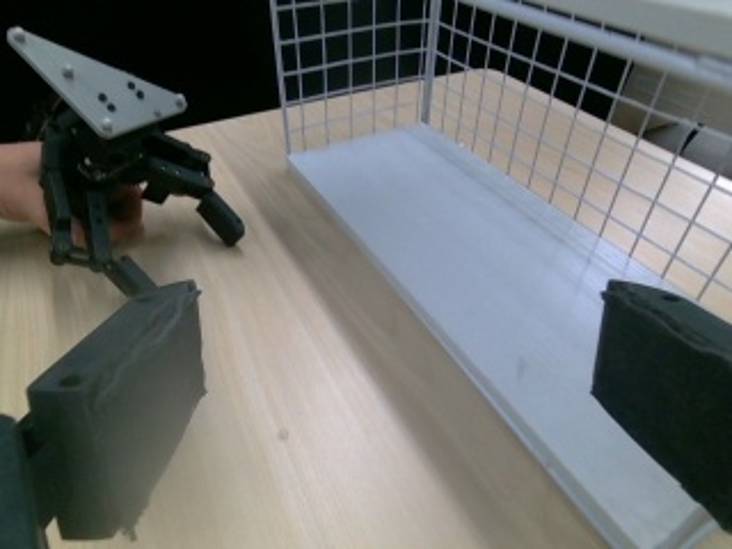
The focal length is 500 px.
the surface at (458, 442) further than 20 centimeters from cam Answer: yes
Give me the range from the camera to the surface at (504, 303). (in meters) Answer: Estimated at 0.314 meters.
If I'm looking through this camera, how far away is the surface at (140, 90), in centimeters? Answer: I'd say 29.5 centimeters.
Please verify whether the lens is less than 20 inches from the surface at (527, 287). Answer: yes
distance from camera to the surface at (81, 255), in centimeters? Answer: About 29.9 centimeters from the camera.
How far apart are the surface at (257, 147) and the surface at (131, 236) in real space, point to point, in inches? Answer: Roughly 6.8 inches in a straight line.
